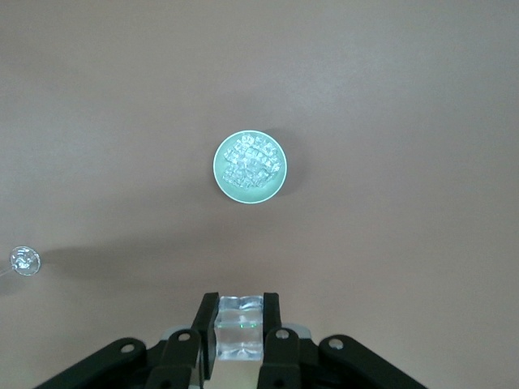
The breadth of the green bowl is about 136 mm.
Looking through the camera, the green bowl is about 605 mm away.
